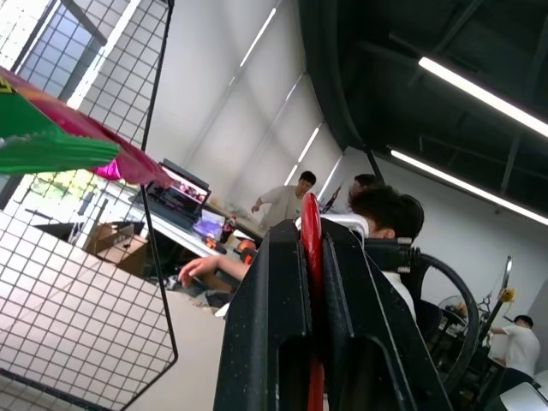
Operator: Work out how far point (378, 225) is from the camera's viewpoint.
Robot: Approximately 38.1 inches.
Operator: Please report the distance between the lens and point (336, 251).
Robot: I'd say 2.8 inches.
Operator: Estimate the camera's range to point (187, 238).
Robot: Depth: 53.3 inches.
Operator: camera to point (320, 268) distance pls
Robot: 2.9 inches, roughly.
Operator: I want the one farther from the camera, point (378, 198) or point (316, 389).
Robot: Looks like point (378, 198).
